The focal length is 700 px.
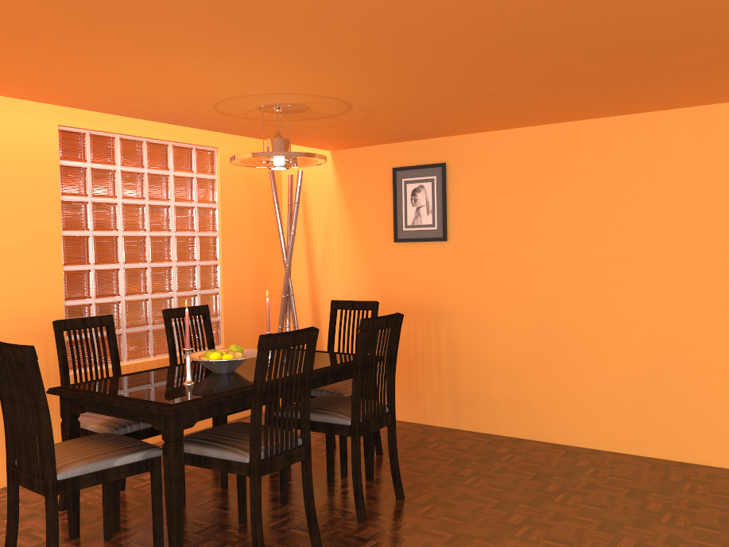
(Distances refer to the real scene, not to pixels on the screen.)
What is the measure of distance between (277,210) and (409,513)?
2213 millimetres

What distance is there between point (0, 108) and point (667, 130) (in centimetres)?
316

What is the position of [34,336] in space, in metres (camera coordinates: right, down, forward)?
(-1.59, 0.30, 3.36)

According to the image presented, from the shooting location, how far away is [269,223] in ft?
15.6

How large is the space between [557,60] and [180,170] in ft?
7.91

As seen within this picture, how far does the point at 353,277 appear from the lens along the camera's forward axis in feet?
14.9

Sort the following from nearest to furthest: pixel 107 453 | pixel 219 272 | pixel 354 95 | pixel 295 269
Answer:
pixel 107 453 < pixel 354 95 < pixel 219 272 < pixel 295 269

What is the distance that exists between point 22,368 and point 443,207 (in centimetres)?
257

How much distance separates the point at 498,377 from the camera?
3996 mm

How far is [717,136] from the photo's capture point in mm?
3325

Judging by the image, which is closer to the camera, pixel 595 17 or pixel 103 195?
pixel 595 17

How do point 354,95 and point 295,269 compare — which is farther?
point 295,269

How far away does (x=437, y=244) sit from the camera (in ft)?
13.7

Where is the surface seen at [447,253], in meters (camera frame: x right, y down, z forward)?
(0.49, -0.12, 4.15)

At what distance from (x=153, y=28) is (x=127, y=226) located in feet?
6.54

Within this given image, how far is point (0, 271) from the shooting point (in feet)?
10.6

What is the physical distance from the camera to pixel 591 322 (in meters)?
3.69

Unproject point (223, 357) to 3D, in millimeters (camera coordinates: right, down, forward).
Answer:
(-566, 337, 2822)

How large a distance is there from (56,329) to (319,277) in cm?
203

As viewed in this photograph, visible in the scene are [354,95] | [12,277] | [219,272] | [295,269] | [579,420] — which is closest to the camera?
[354,95]

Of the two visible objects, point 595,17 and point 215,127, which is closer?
point 595,17

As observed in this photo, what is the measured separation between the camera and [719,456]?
3376 millimetres

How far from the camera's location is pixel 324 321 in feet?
15.4
